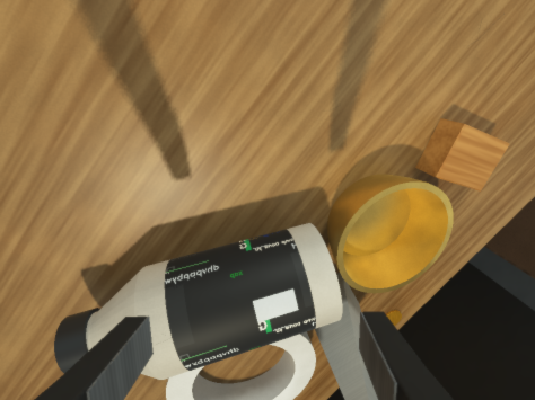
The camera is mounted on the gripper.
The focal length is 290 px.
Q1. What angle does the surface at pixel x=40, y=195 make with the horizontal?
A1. 0°

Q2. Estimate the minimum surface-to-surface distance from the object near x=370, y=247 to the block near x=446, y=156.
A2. 0.3 inches

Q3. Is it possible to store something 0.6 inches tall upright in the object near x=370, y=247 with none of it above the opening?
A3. Yes

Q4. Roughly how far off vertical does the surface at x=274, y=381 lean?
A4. 0°

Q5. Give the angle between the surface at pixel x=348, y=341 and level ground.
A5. 90°

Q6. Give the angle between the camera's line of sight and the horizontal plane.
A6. 62°

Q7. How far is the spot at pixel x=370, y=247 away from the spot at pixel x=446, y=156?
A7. 3.3 inches

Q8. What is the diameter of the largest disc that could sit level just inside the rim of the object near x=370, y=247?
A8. 2.9 inches

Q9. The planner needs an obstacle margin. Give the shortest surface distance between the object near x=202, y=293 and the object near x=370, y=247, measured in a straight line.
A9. 0.4 inches

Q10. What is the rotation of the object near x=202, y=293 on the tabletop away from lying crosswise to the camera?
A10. 10°

